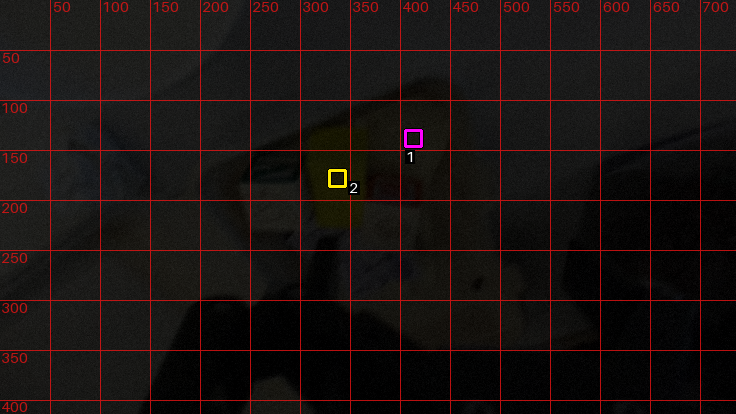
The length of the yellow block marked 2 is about 5.6 centimeters.
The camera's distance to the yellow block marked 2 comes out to 21.6 centimeters.
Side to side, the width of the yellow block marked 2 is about 2.9 centimeters.
